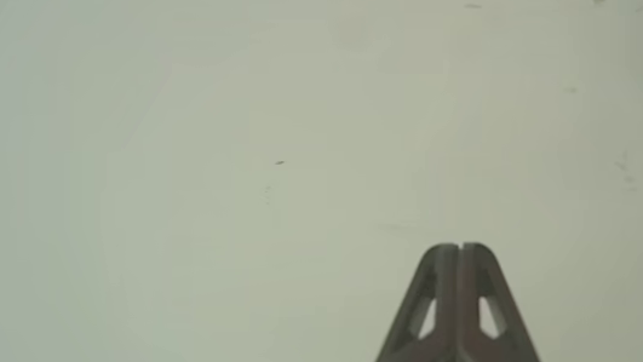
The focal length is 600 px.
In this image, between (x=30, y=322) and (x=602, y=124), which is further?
(x=30, y=322)

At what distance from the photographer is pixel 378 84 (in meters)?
0.625

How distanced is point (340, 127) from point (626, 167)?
0.318 metres

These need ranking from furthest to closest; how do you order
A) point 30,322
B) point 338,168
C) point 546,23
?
point 30,322, point 338,168, point 546,23

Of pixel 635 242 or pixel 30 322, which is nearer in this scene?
pixel 635 242

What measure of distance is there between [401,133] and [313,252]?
175mm

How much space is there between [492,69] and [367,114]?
138 mm

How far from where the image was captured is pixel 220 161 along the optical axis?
679mm

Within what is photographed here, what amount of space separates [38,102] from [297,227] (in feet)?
0.907

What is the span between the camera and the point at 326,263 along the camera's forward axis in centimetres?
70.4

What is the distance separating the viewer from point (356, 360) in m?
0.744

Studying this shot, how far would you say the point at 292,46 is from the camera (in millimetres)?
627

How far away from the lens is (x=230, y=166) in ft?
2.230

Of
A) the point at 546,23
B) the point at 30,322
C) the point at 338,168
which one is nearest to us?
the point at 546,23

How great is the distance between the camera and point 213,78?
25.54 inches

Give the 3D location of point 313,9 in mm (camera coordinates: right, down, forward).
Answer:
(-4, -166, 612)

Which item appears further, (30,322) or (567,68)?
(30,322)

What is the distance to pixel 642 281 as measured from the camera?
64.7 centimetres

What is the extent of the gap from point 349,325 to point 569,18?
434 millimetres

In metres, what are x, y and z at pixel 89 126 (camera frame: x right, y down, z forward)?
(-0.226, -0.053, 0.683)

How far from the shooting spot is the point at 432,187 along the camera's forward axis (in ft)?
2.141

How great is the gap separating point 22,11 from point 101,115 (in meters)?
0.111

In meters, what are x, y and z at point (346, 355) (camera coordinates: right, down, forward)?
(0.030, 0.218, 0.744)
